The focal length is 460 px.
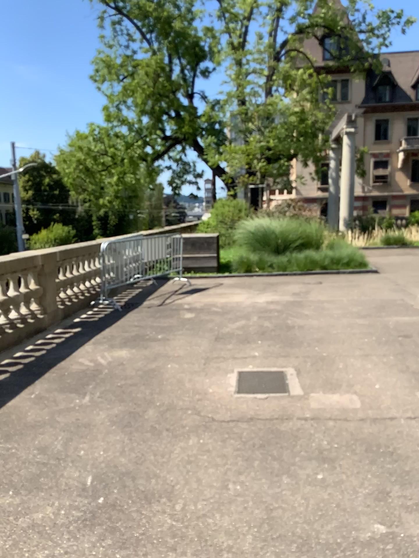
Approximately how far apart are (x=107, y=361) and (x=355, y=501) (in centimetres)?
304

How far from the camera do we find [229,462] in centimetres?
274

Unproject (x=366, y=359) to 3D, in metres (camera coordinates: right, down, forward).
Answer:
(1.46, 0.80, 4.23)

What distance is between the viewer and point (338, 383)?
12.3 feet

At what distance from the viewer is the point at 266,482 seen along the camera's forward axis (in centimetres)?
252

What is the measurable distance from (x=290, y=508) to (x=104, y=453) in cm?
125

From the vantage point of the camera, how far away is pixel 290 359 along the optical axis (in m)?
4.42

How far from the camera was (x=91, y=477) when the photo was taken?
2662 millimetres

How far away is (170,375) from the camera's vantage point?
4254mm

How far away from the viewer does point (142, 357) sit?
4.81 m

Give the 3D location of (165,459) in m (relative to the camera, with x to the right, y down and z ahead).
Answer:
(-0.26, 1.15, 2.80)

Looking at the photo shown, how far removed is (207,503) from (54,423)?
1.55m

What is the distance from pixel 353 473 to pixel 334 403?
0.90 metres

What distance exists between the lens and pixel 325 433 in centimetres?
300

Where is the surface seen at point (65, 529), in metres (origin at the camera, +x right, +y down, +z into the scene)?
(-0.70, 1.25, 2.22)

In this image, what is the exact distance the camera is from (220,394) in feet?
12.3
